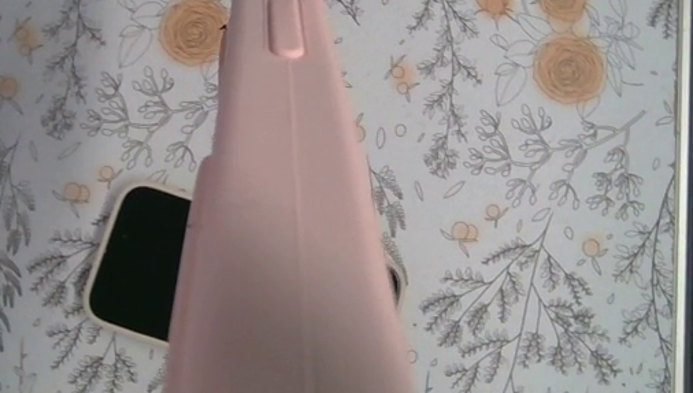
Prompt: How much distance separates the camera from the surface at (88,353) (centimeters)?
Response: About 29.3 centimeters

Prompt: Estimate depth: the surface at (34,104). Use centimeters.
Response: About 29.2 centimeters

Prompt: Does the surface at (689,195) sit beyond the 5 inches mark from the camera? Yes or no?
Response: Yes

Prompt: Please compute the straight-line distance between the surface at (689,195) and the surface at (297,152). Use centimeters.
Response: About 33.5 centimeters

